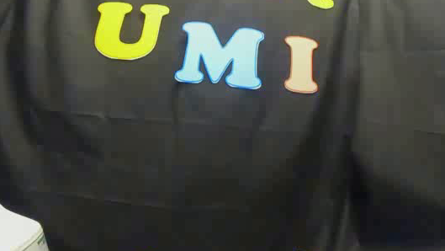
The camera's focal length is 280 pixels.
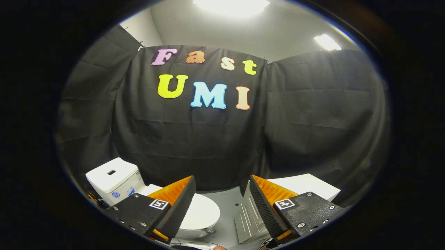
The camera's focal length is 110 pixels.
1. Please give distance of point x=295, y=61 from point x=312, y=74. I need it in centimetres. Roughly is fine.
37 cm.
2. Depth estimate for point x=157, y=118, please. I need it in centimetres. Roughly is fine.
98 cm.
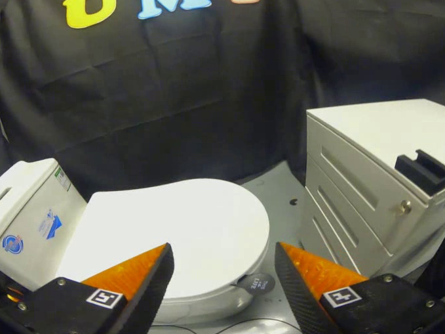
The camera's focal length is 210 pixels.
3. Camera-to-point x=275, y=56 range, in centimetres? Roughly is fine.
99 cm.
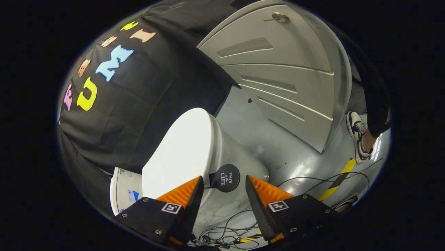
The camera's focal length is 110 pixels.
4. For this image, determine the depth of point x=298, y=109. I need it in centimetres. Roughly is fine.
23 cm.
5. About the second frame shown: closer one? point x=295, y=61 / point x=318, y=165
Point x=318, y=165.
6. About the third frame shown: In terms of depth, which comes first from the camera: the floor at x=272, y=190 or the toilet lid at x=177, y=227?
The toilet lid.
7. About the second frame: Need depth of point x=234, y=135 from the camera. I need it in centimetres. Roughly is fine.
122 cm.
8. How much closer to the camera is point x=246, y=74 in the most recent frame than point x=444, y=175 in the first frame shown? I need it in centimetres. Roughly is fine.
40 cm.
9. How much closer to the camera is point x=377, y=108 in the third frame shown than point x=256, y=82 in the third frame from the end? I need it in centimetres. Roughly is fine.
94 cm.
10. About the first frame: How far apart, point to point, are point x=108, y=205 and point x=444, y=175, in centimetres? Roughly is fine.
129 cm.
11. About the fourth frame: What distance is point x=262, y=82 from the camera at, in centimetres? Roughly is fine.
27 cm.
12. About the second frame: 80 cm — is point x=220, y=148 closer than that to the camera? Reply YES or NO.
NO.
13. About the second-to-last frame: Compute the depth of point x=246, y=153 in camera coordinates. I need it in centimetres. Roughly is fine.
120 cm.
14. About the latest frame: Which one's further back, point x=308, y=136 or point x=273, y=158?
Point x=273, y=158.
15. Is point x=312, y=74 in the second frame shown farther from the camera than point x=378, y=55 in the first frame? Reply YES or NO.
NO.
